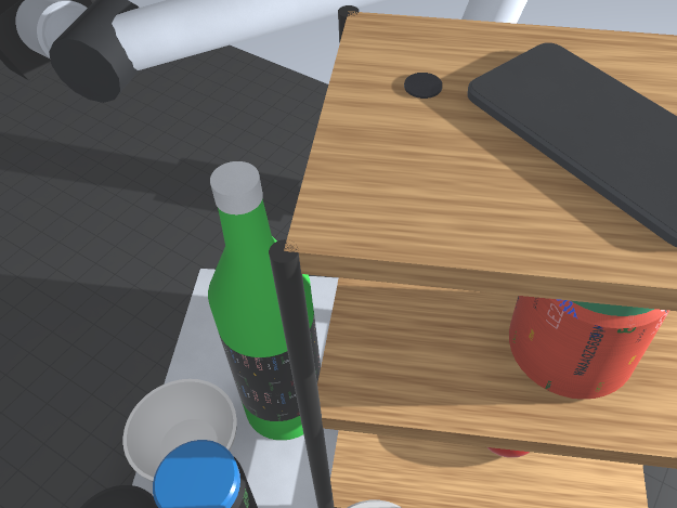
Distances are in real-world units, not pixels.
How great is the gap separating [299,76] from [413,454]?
0.588 m

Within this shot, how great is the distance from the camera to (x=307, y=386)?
1.306 feet

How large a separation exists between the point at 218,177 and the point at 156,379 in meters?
0.325

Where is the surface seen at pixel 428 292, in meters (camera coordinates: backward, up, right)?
(-0.502, -0.029, 0.067)

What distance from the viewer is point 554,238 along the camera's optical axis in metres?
0.310

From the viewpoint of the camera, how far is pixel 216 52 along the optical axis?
102.1cm

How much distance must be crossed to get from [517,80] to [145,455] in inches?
17.91

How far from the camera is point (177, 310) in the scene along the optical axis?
28.75 inches

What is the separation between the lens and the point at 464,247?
30.9 cm

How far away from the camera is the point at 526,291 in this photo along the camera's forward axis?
0.307m

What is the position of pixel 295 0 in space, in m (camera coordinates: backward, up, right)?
(-0.511, 0.189, -0.032)

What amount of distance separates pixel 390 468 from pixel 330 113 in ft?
1.144

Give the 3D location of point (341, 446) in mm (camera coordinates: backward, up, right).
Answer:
(-608, -172, 3)

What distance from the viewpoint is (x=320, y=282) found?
74.5 cm

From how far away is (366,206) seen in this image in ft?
1.073

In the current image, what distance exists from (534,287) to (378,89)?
5.92 inches

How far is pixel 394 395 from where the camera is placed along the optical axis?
45.0 cm
